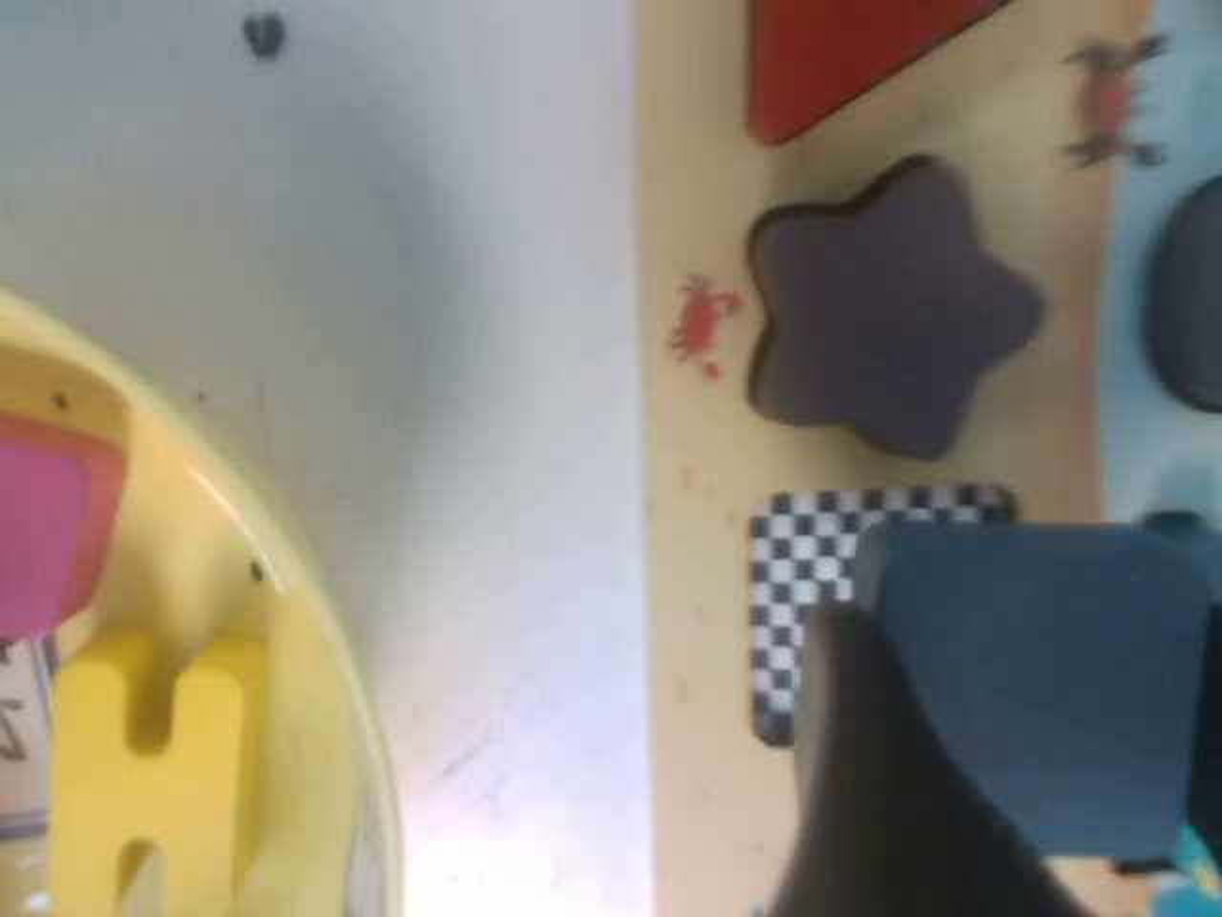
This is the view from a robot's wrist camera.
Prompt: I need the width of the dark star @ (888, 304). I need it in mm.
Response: roughly 33 mm

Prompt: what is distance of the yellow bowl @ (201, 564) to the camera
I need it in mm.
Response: roughly 146 mm

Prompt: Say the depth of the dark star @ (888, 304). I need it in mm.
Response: roughly 139 mm

